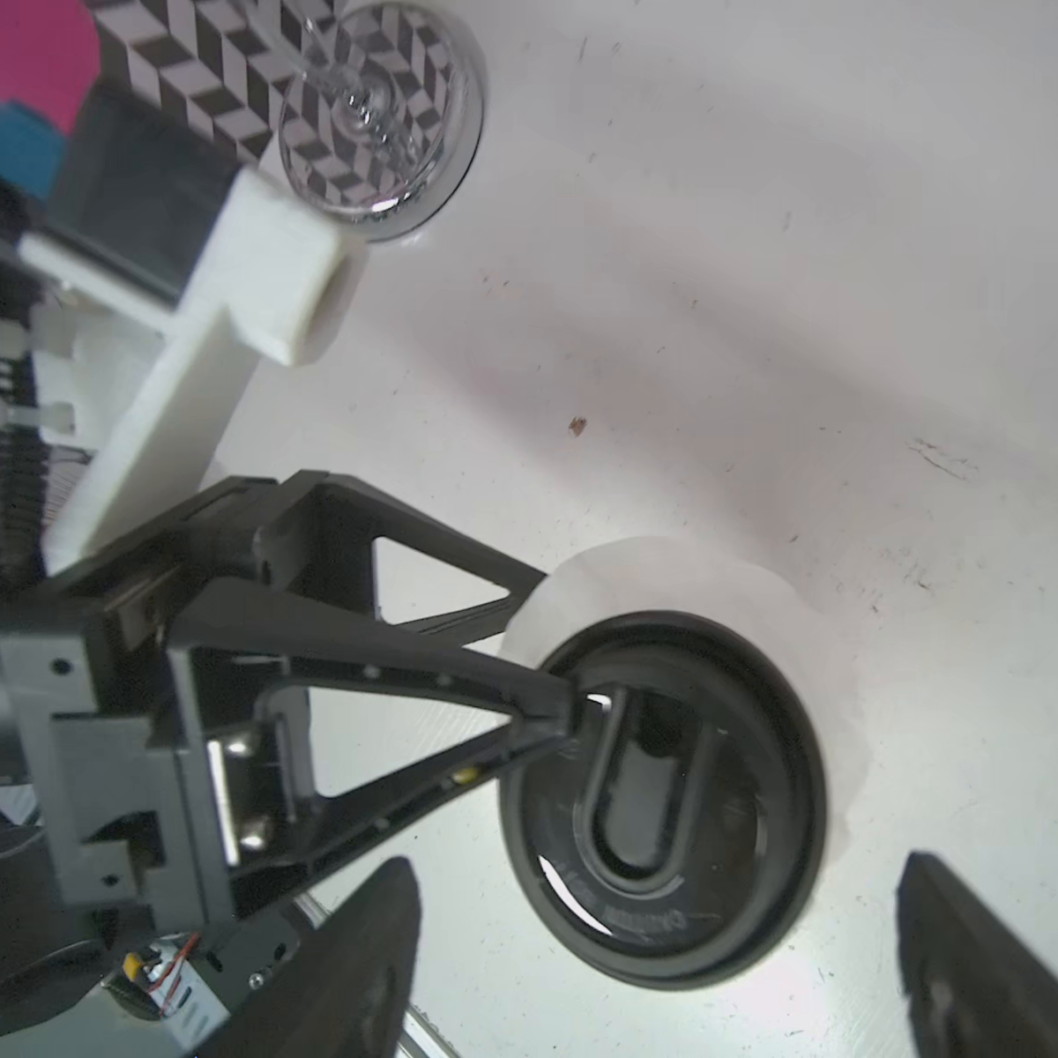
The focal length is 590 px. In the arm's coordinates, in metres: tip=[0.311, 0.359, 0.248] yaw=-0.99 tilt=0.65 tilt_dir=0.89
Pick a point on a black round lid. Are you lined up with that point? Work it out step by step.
Black round lid: at (663, 796)
Going straight down, the gripper lands at: (658, 794)
Offset right in the image ≈ 0.001 m
Offset up in the image ≈ 0.000 m
Image right, in the arm's axes = (cos(yaw), sin(yaw)) = (cos(-0.99), sin(-0.99)) = (0.549, -0.836)
Image up, in the arm's axes = (-sin(yaw), cos(yaw)) = (0.836, 0.549)
Move = offset right * image right + offset up * image up = 0.001 * (0.549, -0.836) + 0.000 * (0.836, 0.549) = (0.001, -0.001) m
Goal = tip + move = (0.311, 0.359) + (0.001, -0.001) = (0.312, 0.358) m
Distance to move = sqrt(0.001^2 + (-0.001)^2) = 0.001 m
Lined up (within 0.02 m)? 0.001 < 0.02, so yes
